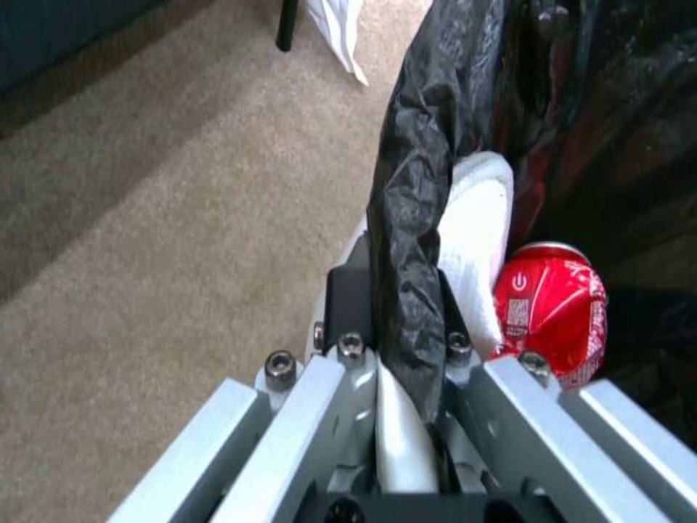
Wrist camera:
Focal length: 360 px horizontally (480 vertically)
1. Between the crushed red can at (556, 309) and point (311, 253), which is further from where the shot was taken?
Point (311, 253)
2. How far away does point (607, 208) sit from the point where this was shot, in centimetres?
20.2 centimetres
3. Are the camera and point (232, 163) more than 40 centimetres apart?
Yes
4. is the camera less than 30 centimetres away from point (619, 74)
Yes
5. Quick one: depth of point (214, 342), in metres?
0.407 metres
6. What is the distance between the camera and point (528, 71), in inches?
6.3 inches
